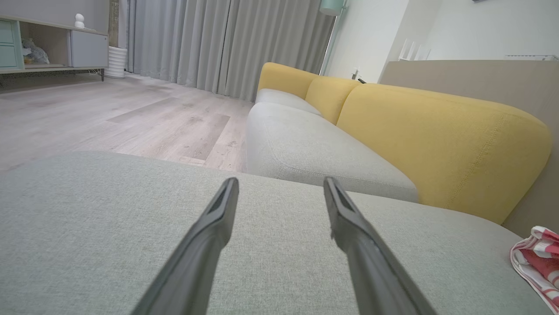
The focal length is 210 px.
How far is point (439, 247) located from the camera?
1.075 ft

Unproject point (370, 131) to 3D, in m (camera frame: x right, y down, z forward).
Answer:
(0.512, -0.198, 1.201)

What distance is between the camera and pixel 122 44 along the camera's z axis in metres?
2.91

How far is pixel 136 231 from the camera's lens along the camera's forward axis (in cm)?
22.3

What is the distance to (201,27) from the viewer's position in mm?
3080

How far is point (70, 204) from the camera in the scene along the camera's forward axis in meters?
0.24

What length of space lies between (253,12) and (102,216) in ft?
12.02

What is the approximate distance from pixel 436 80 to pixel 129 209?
1.55 meters

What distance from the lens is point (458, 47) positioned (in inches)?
54.21

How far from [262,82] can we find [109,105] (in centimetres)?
171.0

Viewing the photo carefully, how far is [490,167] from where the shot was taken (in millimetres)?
629

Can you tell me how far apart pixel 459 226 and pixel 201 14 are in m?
3.77

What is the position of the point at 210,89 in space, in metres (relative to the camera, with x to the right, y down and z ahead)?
(-1.116, -1.246, 3.442)

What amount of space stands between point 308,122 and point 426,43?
4.570 feet

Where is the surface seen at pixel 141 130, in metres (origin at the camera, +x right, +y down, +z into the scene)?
(-0.902, -0.241, 1.384)

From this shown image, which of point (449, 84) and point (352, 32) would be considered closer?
point (449, 84)

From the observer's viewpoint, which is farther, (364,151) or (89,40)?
(89,40)

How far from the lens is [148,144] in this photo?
1.24 m

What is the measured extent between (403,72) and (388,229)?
156.4 cm

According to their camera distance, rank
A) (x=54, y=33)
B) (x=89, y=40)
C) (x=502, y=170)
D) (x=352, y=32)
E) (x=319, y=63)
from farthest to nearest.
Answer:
1. (x=319, y=63)
2. (x=352, y=32)
3. (x=89, y=40)
4. (x=54, y=33)
5. (x=502, y=170)

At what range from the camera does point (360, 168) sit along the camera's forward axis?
70.6 centimetres

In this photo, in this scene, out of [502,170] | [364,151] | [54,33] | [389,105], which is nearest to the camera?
[502,170]
